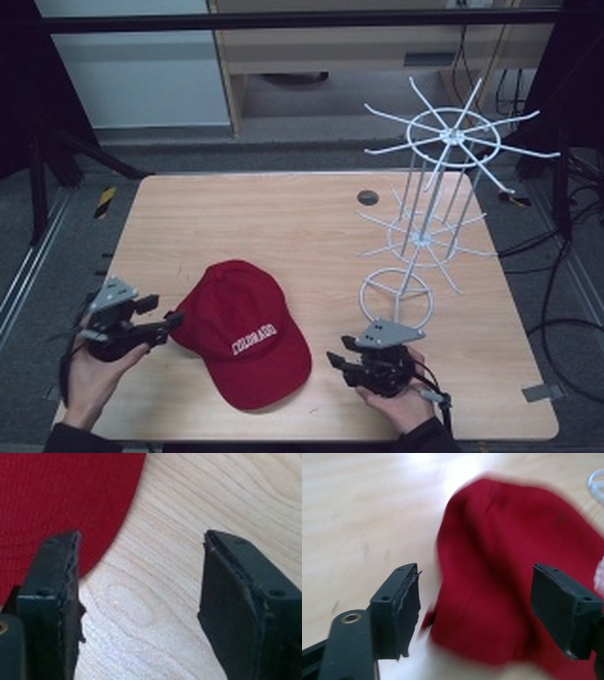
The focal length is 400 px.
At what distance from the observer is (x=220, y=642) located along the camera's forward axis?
0.095 metres

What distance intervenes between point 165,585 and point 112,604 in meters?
0.024

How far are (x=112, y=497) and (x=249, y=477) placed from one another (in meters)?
0.071

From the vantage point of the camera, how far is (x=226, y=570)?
0.089 metres

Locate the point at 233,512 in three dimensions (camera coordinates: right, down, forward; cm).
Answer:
(3.9, -2.6, 19.3)

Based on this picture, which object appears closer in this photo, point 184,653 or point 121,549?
point 184,653

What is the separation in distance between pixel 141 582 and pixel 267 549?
5.8cm

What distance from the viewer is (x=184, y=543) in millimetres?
183

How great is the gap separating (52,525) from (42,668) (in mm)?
115

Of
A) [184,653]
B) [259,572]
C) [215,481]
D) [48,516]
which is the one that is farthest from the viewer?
[215,481]

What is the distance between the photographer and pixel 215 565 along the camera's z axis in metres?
0.095

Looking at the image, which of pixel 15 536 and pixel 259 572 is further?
pixel 15 536

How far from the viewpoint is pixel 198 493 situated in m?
0.199

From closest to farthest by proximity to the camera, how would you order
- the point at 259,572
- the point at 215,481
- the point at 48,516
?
the point at 259,572
the point at 48,516
the point at 215,481

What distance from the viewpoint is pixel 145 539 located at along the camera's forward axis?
184mm

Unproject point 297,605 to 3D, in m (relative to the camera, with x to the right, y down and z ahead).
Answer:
(0.026, 0.007, 0.075)

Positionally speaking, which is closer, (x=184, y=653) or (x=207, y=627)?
(x=207, y=627)

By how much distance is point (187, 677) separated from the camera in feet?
0.496

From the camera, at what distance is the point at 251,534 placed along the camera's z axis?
0.611 feet

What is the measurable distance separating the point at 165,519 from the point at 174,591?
1.52 inches

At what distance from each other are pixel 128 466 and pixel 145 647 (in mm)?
95

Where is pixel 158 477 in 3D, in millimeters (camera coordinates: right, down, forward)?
(4, -46, 205)

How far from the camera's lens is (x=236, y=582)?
0.275ft
